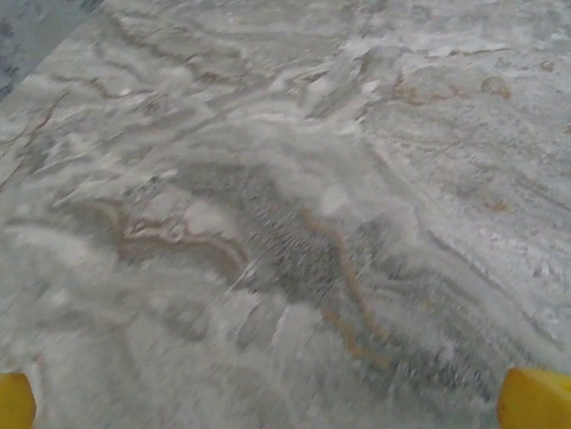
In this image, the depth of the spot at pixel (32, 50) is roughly 0.31m.
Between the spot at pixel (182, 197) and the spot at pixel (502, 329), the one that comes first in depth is the spot at pixel (502, 329).
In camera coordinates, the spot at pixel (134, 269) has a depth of 0.18m.
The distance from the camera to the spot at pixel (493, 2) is 0.28m.
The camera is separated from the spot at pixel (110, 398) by 0.15m.
